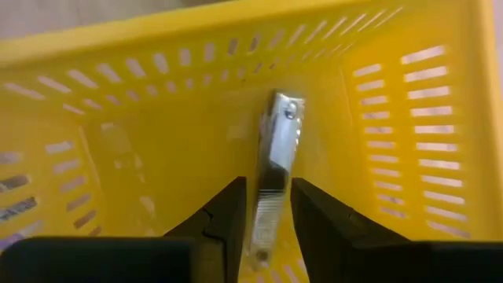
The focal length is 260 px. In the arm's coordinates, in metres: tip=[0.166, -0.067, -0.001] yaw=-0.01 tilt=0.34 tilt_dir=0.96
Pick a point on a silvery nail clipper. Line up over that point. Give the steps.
Silvery nail clipper: at (274, 170)
Going straight down, the gripper lands at: (274, 186)
Offset right in the image ≈ -0.001 m
Offset up in the image ≈ 0.007 m
Image right, in the arm's axes = (cos(yaw), sin(yaw)) = (cos(-0.01), sin(-0.01)) = (1.000, -0.010)
Image up, in the arm's axes = (-sin(yaw), cos(yaw)) = (0.010, 1.000)
Move = offset right × image right + offset up × image up = -0.001 × (1.000, -0.010) + 0.007 × (0.010, 1.000) = (-0.001, 0.007) m
Target = tip + move = (0.166, -0.067) + (-0.001, 0.007) = (0.165, -0.060) m
Distance to move = √((-0.001)² + 0.007²) = 0.007 m
Lined up before the move (within 0.02 m)? 0.007 < 0.02, so yes
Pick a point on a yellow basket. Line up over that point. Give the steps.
Yellow basket: at (409, 118)
Going straight down, the gripper lands at: (274, 186)
Offset right in the image ≈ 0.057 m
Offset up in the image ≈ 0.029 m
Image right, in the arm's axes = (cos(yaw), sin(yaw)) = (cos(-0.01), sin(-0.01)) = (1.000, -0.010)
Image up, in the arm's axes = (-sin(yaw), cos(yaw)) = (0.010, 1.000)
Move = offset right × image right + offset up × image up = 0.057 × (1.000, -0.010) + 0.029 × (0.010, 1.000) = (0.057, 0.028) m
Target = tip + move = (0.166, -0.067) + (0.057, 0.028) = (0.223, -0.039) m
Distance to move = √(0.057² + 0.028²) = 0.064 m
Lined up before the move (within 0.02 m)? 0.064 ≥ 0.02, so no
